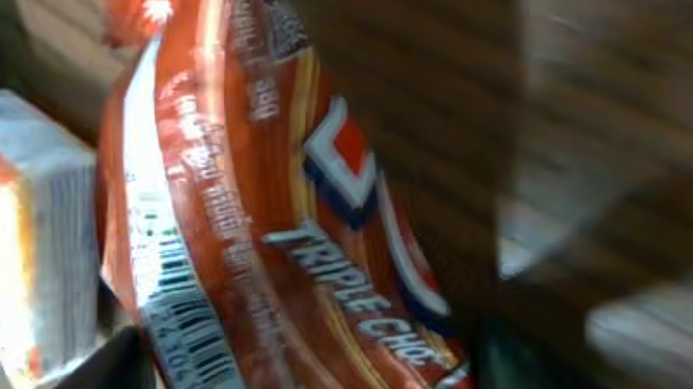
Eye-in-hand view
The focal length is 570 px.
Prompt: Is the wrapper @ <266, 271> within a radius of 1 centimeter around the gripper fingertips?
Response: nope

